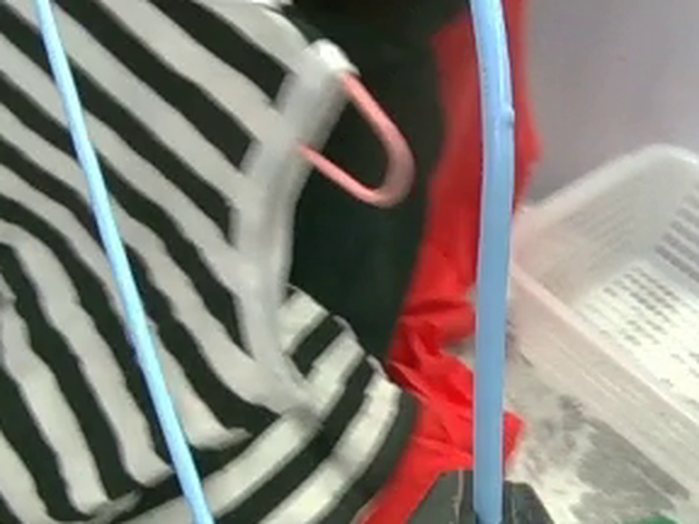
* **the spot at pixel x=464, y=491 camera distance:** 129 millimeters.
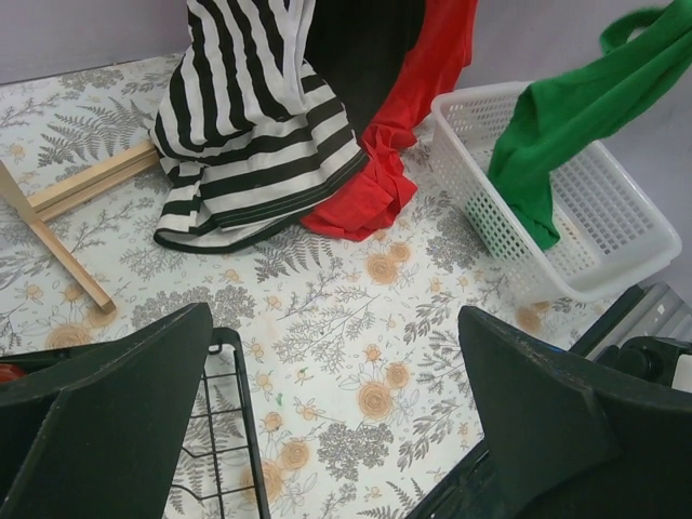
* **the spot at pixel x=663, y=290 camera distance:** 692 millimeters.
